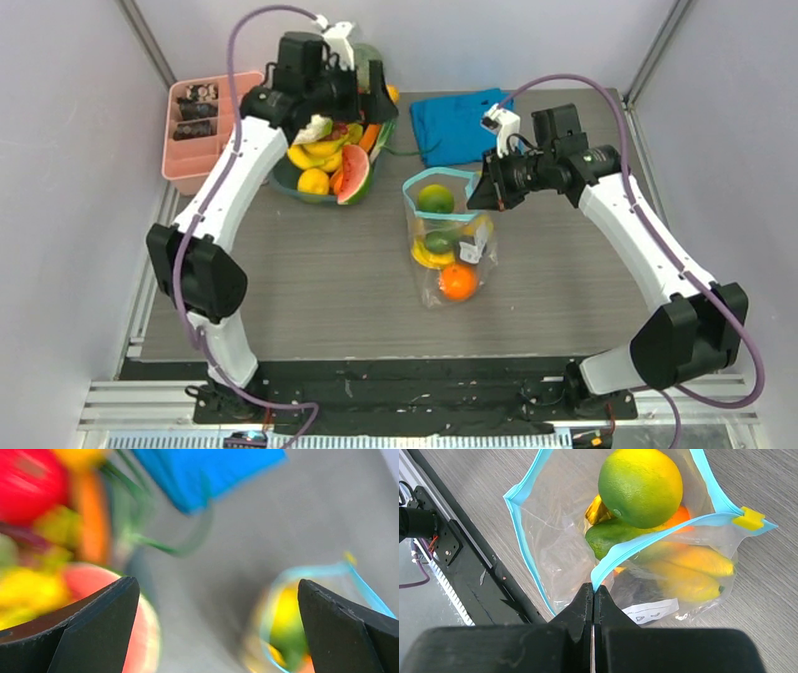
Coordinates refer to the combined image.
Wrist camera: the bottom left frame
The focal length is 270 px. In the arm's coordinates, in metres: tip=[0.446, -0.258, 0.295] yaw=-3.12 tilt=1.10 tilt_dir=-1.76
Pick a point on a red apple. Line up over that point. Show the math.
Red apple: pixel (24, 475)
Spot straight below the gripper: (147, 594)
Offset right in the picture ≈ -0.123 m
Offset up in the picture ≈ 0.091 m
Picture right, in the arm's axes = (cos(yaw), sin(yaw)) = (cos(-3.12), sin(-3.12)) = (-1.000, -0.022)
Picture up, in the arm's axes = (-sin(yaw), cos(yaw)) = (0.022, -1.000)
Move = offset right · picture right + offset up · picture up = -0.123 · (-1.000, -0.022) + 0.091 · (0.022, -1.000) = (0.125, -0.088) m
Target = tip + move = (0.446, -0.258) + (0.125, -0.088) = (0.571, -0.346) m
Length of the move = √(0.125² + (-0.088)²) = 0.153 m
Lined up before moving (within 0.02 m)? 0.153 ≥ 0.02, so no
